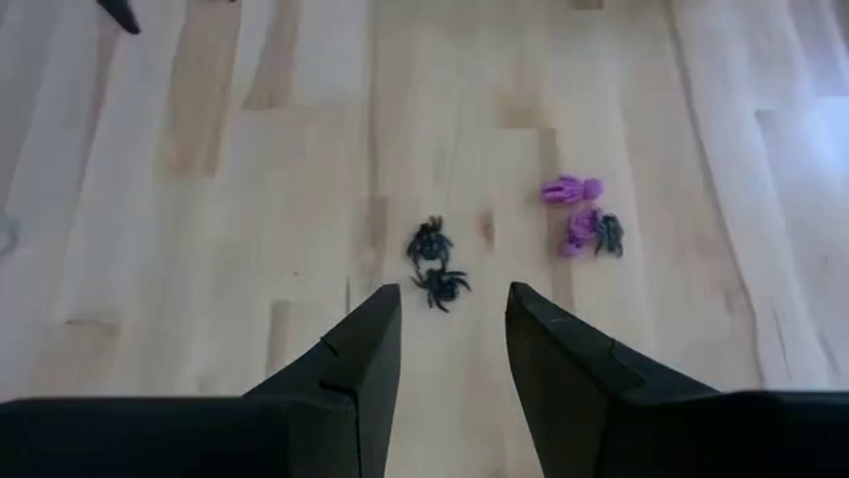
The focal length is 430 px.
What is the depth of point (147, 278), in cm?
25.4
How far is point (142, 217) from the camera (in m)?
0.266
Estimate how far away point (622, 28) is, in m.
0.301
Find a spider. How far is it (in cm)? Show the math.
Position in the image: (441, 280)
Edges: (428, 293), (461, 272)
Size in pixels = sqrt((461 - 428)^2 + (293 - 272)^2) = 39 px
True size ≈ 2.2 cm
Distance from the camera = focal length * true size / size in pixels = 430 * 2.2 / 39 = 24.3 cm
